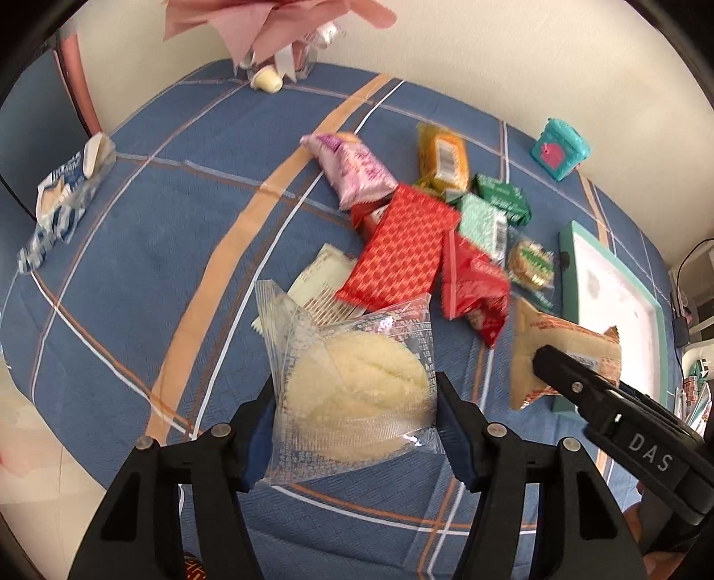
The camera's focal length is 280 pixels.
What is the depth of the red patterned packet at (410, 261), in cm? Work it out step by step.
Real span ≈ 5.2 cm
Opposite edges: (371, 239), (435, 276)
Span in the image = sqrt((435 - 371)^2 + (276 - 239)^2) = 74 px
Distance = focal length * real span / span in the image = 280 * 5.2 / 74 = 19.7 cm
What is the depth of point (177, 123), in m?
0.270
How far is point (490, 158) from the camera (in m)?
0.303
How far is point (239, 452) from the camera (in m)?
0.068
